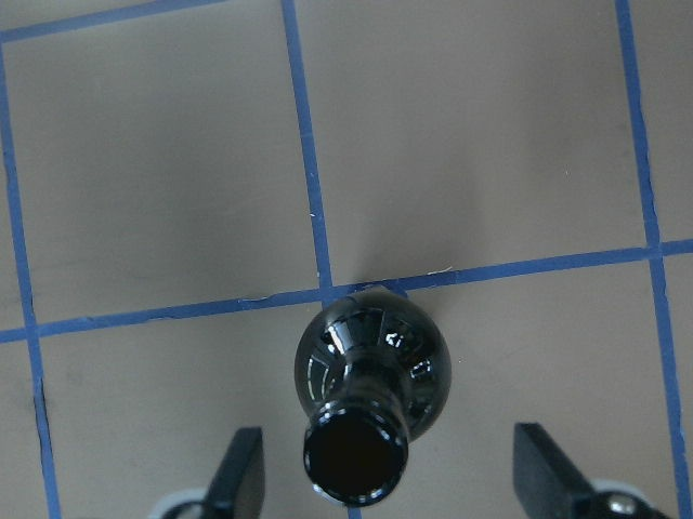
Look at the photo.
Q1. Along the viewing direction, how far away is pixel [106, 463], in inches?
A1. About 15.7 inches

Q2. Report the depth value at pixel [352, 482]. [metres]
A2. About 0.140 metres

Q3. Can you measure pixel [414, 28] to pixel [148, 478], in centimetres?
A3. About 40.5 centimetres

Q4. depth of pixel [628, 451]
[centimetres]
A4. About 36.5 centimetres

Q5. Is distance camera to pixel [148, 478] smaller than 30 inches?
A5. Yes

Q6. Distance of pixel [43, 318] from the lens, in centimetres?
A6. About 40.2 centimetres

